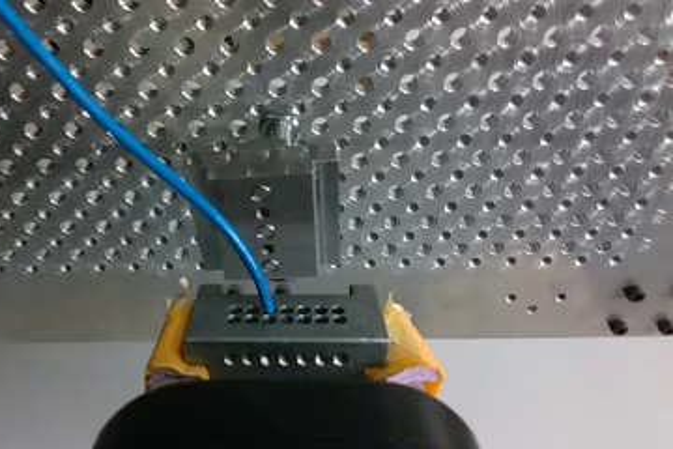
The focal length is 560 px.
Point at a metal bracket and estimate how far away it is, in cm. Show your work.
Pixel: (324, 339)
Endpoints: (187, 331), (386, 331)
Size in the image = 386 - 187 = 199 px
Actual size ≈ 4.3 cm
Distance from the camera = focal length × actual size / size in the image = 560 × 4.3 / 199 = 12.1 cm
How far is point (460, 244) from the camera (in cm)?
32.4
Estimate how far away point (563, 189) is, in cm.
29.6
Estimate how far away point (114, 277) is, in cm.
34.2
